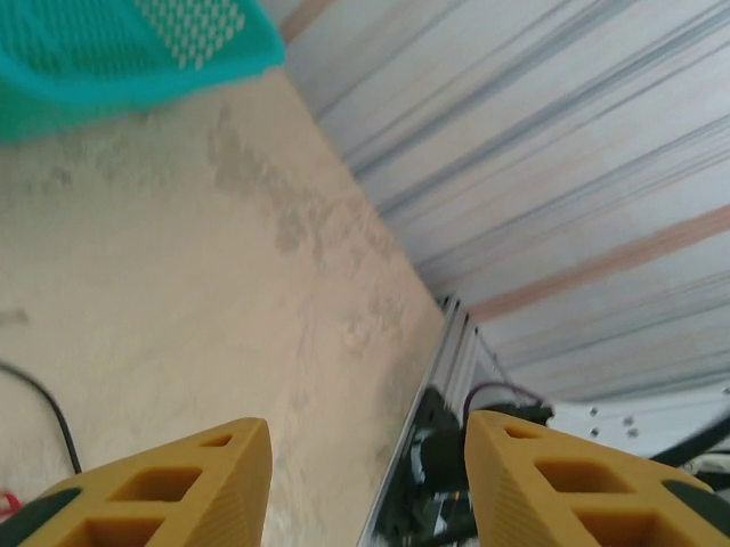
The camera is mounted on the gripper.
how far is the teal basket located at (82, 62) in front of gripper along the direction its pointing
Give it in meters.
Still 0.318 meters.
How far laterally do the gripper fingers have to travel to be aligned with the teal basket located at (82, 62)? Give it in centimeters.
22.6 centimeters to the left, more or less.
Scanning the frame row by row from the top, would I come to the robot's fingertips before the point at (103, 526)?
Yes.
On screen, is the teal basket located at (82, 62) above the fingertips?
Yes.
